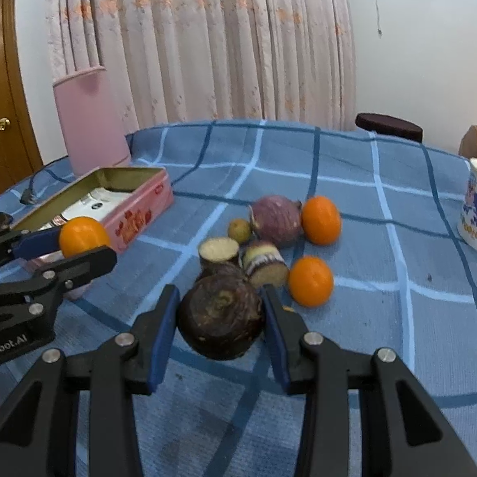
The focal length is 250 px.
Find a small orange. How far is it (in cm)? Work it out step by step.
Position in the image: (310, 276)
Endpoints: (299, 304), (322, 259)
Apparent span = √((322 - 299)² + (304 - 259)²) = 51 px
Real span ≈ 3.7 cm
Depth = focal length · real span / apparent span = 250 · 3.7 / 51 = 18.1 cm
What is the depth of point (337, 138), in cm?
38.0
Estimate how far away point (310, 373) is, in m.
0.063
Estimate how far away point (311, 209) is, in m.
0.226
